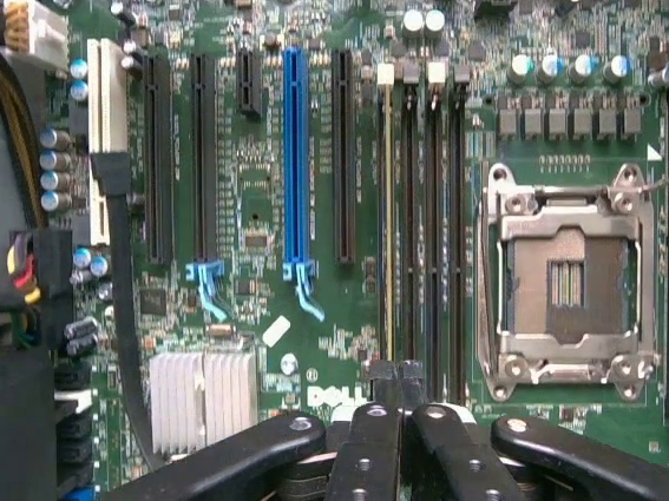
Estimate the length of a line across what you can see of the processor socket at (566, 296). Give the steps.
Physical size ≈ 8.3 cm
Endpoints: (566, 186), (566, 382)
Size in pixels = 382 - 186 = 196 px
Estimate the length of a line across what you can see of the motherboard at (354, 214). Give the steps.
Physical size ≈ 27.2 cm
Endpoints: (50, 218), (665, 210)
Size in pixels = √((665 - 50)² + (218 - 210)²) = 615 px
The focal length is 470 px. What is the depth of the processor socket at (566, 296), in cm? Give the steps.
Depth = focal length × physical size / size in pixels = 470 × 8.3 / 196 = 19.9 cm
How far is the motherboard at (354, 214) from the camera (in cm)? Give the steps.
Depth = focal length × physical size / size in pixels = 470 × 27.2 / 615 = 20.8 cm
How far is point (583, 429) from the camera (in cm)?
20.2
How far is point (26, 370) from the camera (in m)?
0.17
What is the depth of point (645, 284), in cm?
19.9
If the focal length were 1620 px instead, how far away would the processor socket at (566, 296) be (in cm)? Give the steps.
Depth = focal length × physical size / size in pixels = 1620 × 8.3 / 196 = 68.6 cm
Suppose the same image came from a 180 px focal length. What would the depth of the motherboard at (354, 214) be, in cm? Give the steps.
Depth = focal length × physical size / size in pixels = 180 × 27.2 / 615 = 8.0 cm
